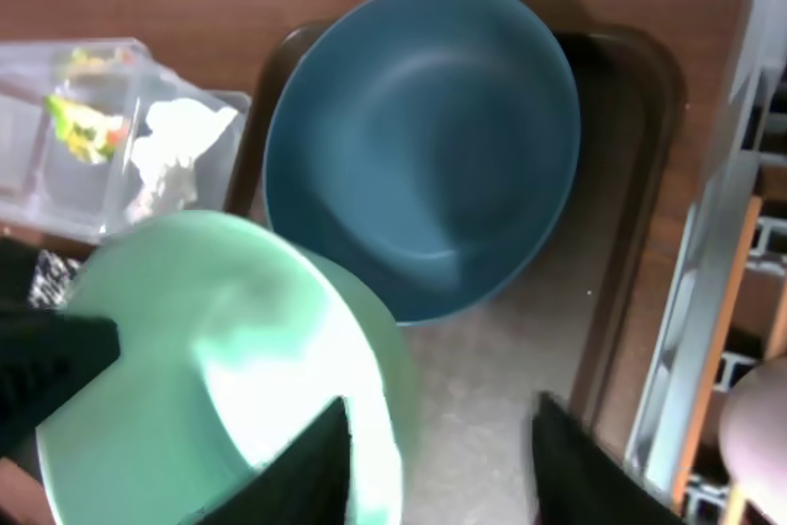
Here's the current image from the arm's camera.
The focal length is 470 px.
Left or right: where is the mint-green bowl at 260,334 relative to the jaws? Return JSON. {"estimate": "left"}
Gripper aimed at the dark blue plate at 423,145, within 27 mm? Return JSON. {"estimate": true}
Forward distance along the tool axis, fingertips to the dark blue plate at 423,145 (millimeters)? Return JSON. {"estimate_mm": 249}
